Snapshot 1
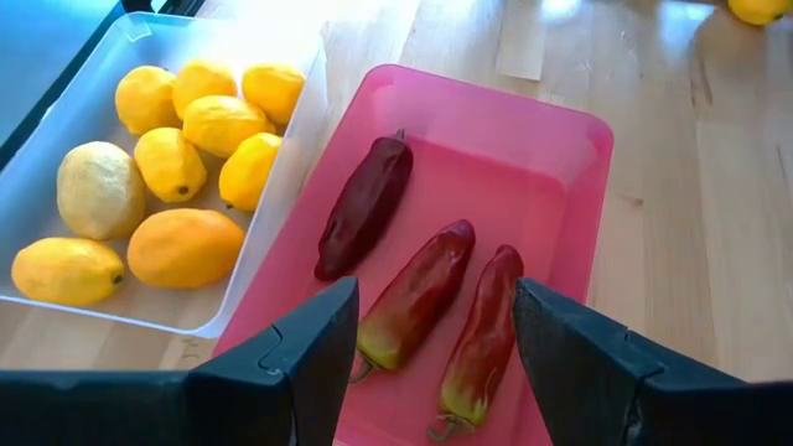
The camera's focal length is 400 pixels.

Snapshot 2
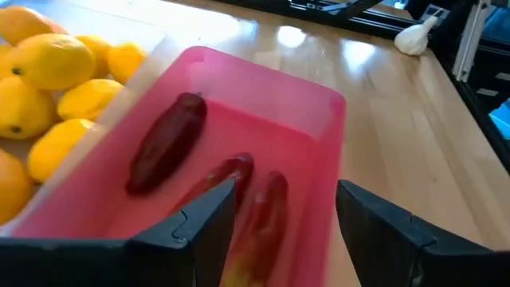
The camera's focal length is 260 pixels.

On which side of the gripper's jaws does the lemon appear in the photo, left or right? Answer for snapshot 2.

Left

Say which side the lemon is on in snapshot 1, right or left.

Left

